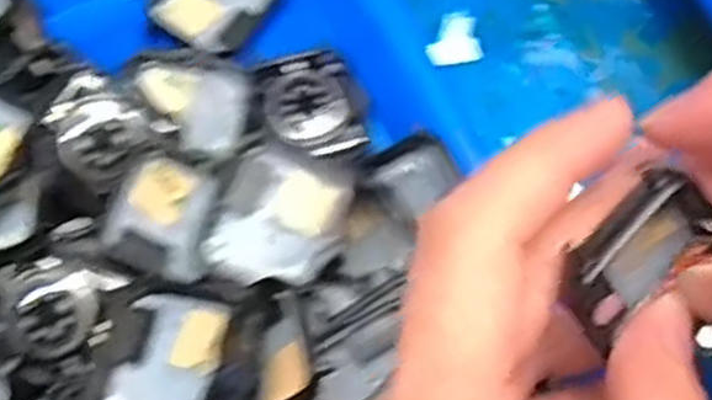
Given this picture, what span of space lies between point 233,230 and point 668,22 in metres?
0.170

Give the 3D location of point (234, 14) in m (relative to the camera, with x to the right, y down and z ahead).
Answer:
(-0.041, -0.063, 0.325)

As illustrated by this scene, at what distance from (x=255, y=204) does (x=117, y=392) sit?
66mm

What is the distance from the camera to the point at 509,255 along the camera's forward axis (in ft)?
0.554

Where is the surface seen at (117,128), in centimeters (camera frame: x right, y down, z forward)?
(-7.0, -2.1, 28.3)

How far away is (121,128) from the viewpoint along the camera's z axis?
284 millimetres

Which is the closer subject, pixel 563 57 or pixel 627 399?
pixel 627 399

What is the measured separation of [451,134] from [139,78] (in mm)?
103

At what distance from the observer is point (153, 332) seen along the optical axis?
25.9 cm

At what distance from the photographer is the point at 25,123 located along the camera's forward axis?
268 mm

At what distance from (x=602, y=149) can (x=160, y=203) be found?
14.2 cm

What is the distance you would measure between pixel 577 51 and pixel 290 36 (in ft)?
0.322

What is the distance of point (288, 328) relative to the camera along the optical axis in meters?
0.254

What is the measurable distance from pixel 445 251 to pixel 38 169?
0.147 metres

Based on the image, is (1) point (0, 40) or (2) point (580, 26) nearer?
(1) point (0, 40)

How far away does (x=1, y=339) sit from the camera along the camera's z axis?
26.1 cm

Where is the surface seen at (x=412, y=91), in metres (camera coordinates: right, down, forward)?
(0.017, -0.034, 0.303)

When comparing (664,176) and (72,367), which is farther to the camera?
(72,367)

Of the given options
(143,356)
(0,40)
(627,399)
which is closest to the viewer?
(627,399)

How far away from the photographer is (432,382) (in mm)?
164

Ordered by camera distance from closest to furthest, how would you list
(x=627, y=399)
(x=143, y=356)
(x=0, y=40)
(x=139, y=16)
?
(x=627, y=399) < (x=143, y=356) < (x=0, y=40) < (x=139, y=16)

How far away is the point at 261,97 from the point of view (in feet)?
1.020

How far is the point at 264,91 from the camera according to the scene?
0.311 metres
